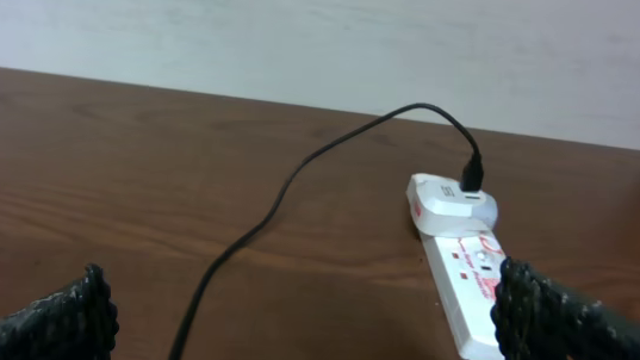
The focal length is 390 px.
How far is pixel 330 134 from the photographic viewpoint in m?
0.542

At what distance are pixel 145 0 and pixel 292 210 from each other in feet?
1.258

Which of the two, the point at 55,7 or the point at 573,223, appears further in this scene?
the point at 55,7

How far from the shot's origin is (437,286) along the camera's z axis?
12.79 inches

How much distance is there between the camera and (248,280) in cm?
30.9

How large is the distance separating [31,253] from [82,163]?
0.138 metres

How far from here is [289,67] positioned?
57.7 centimetres

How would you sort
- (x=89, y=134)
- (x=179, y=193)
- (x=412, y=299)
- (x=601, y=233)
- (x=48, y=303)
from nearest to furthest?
(x=48, y=303)
(x=412, y=299)
(x=179, y=193)
(x=601, y=233)
(x=89, y=134)

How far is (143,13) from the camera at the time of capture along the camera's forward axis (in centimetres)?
53.4

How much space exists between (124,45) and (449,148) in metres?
0.500

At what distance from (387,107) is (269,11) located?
0.230 meters

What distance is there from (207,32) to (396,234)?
15.58 inches

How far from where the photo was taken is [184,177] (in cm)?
41.6

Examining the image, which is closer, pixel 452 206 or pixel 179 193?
pixel 452 206

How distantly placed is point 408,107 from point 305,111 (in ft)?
0.519

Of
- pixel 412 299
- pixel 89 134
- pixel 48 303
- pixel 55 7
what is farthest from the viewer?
pixel 55 7

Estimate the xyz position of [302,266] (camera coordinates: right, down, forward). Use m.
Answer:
(-0.015, 0.073, 0.328)

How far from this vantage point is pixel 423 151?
0.527 metres

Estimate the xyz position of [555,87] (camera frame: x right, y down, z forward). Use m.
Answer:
(0.352, -0.138, 0.590)

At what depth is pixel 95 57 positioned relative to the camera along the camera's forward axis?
0.570 metres

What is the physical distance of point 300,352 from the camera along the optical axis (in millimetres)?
264

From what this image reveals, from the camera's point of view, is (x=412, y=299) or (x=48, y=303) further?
(x=412, y=299)

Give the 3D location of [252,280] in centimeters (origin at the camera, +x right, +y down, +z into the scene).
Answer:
(-5.5, 8.0, 30.9)
